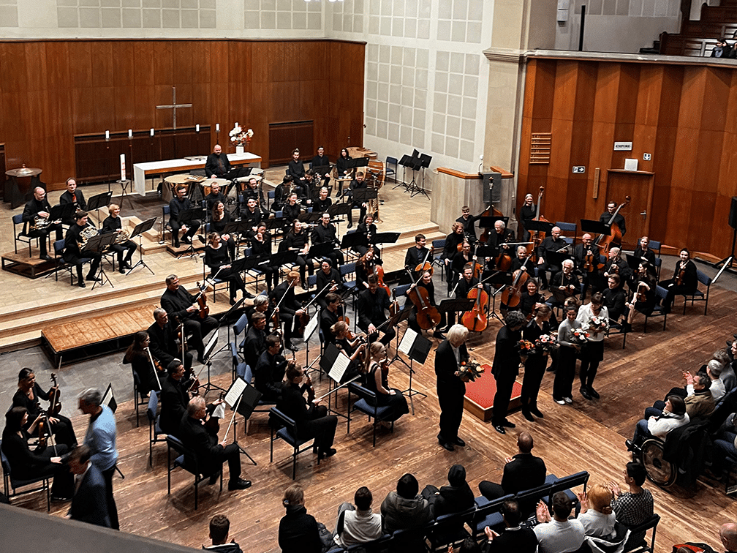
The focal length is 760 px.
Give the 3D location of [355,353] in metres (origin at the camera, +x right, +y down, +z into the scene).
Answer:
(-0.16, 0.96, 9.39)

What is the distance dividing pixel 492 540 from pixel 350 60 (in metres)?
18.9

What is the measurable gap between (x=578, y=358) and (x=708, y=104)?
325 inches

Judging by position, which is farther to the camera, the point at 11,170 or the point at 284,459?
the point at 11,170

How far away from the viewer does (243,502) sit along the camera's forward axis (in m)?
8.07

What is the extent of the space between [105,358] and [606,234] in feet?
30.3

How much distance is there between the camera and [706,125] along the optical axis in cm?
1599

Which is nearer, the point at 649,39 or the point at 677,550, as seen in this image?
the point at 677,550

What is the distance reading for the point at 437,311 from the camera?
11.8 metres

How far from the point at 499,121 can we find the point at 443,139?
7.45 ft

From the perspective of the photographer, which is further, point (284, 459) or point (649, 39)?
point (649, 39)

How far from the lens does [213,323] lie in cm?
1148

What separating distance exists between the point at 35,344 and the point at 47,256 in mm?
2628

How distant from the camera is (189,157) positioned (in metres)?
20.3

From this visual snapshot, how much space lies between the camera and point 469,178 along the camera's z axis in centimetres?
1711

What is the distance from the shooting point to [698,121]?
52.7 feet

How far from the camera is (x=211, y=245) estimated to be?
43.9 feet

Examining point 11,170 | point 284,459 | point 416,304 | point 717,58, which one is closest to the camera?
point 284,459

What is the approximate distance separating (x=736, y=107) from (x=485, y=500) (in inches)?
459

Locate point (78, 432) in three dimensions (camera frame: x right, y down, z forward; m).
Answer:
(-3.60, 1.94, 9.41)

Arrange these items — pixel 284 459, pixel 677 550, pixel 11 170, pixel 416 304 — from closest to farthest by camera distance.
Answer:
pixel 677 550 < pixel 284 459 < pixel 416 304 < pixel 11 170

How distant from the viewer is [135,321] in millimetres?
12242

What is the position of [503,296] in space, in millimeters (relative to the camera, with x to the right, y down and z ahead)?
(2315, 345, 13000)
